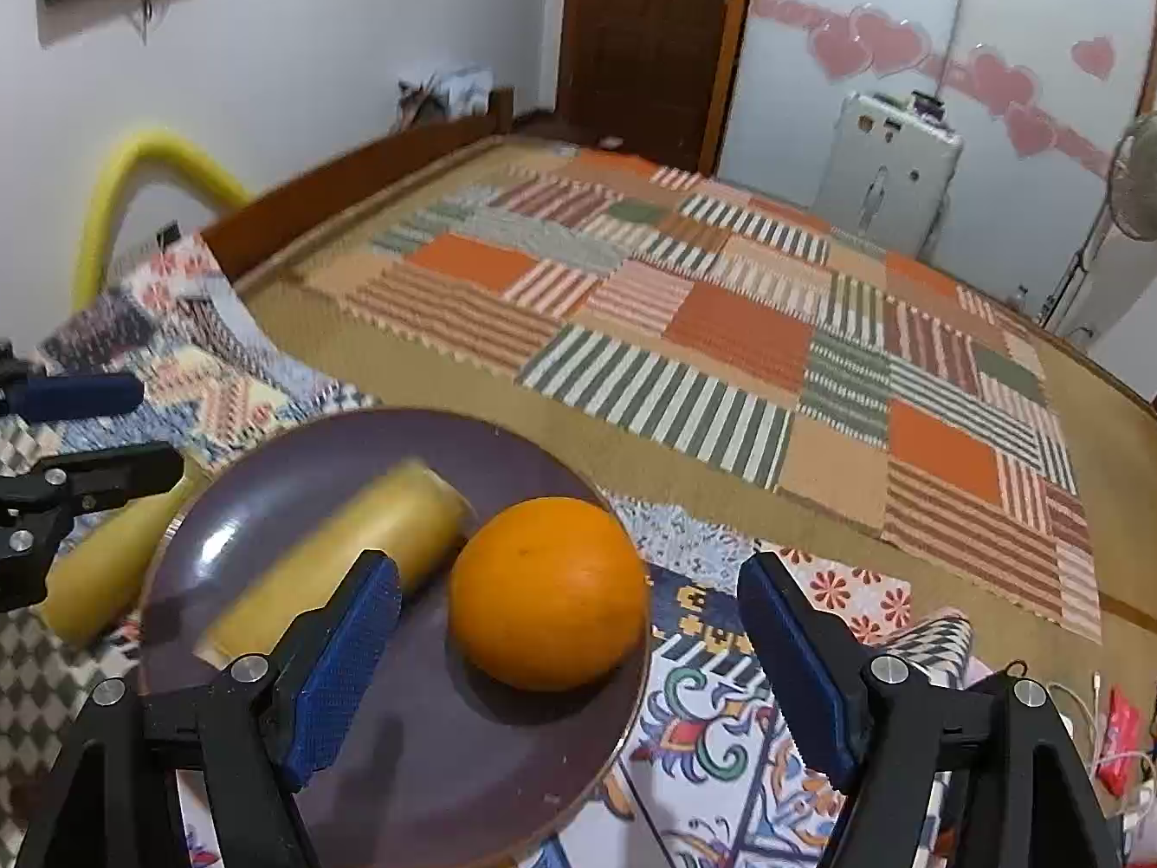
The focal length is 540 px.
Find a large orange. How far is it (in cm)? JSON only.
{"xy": [549, 588], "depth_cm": 14.3}
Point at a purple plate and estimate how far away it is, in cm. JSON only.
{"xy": [453, 773], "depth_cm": 14.2}
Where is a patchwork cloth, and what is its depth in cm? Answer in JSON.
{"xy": [699, 314], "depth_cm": 67.4}
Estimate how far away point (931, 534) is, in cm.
45.4
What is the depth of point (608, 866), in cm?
13.1
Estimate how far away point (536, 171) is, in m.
0.995
